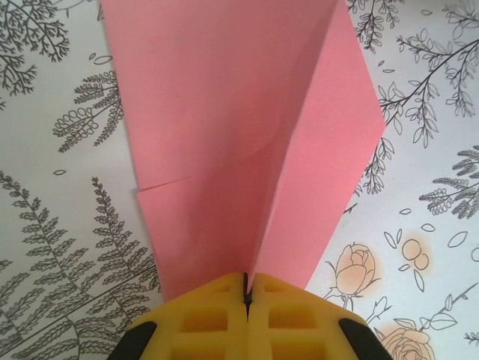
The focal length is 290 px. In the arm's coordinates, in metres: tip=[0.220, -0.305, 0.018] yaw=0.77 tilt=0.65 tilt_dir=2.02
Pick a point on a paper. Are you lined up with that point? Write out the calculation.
Paper: at (224, 112)
Spot straight below the gripper: (244, 285)
Error right in the image ≈ -0.007 m
Error up in the image ≈ 0.059 m
Image right, in the arm's axes = (cos(yaw), sin(yaw)) = (cos(0.77), sin(0.77)) = (0.718, 0.696)
Image up, in the arm's axes = (-sin(yaw), cos(yaw)) = (-0.696, 0.718)
Move = error right * image right + error up * image up = -0.007 * (0.718, 0.696) + 0.059 * (-0.696, 0.718) = (-0.046, 0.037) m
Goal = tip + move = (0.220, -0.305) + (-0.046, 0.037) = (0.174, -0.268) m
Distance to move = sqrt((-0.046)^2 + 0.037^2) = 0.059 m
Lined up (within 0.02 m)? 0.059 >= 0.02, so no
